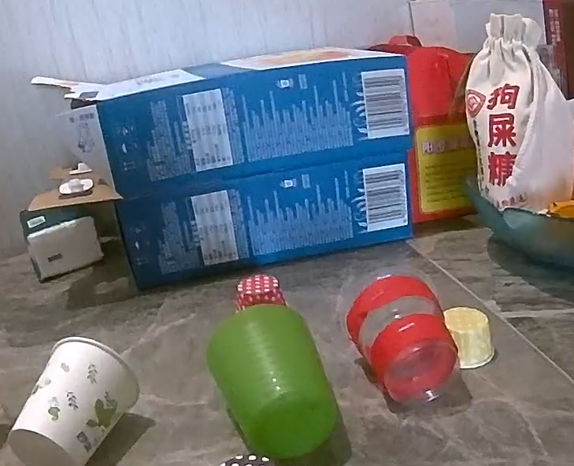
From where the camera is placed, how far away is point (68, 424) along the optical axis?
0.320 m

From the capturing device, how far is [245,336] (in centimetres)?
35.6

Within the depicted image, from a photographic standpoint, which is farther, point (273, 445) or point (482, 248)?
point (482, 248)

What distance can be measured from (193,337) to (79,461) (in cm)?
18.2

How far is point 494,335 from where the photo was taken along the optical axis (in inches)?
17.25

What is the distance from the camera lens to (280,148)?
57.4 centimetres

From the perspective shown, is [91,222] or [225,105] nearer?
[225,105]

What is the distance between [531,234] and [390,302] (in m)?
0.183

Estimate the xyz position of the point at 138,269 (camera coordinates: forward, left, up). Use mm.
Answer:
(585, 151, -36)

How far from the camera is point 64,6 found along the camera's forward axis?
28.03 inches

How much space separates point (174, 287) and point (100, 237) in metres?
0.187

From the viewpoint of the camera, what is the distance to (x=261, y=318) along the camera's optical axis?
14.38 inches

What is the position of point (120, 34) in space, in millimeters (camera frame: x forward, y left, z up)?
(743, 214, 277)

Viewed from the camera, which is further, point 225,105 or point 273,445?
point 225,105

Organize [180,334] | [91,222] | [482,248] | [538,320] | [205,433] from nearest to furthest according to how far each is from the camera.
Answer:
[205,433]
[538,320]
[180,334]
[482,248]
[91,222]

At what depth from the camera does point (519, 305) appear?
0.475m

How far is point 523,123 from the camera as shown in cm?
49.5

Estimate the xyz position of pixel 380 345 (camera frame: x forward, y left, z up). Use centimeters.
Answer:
(36.8, -6.1, -7.0)

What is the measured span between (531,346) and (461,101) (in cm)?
32.4

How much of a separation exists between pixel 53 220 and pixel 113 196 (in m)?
0.163

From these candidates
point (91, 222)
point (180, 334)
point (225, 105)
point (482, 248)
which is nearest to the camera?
point (180, 334)

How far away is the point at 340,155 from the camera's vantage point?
591 mm

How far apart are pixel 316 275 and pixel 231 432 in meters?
0.235
